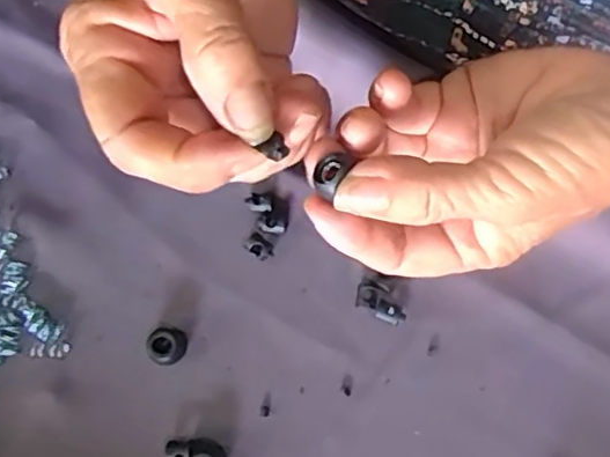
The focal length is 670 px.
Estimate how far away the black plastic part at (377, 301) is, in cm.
28.3
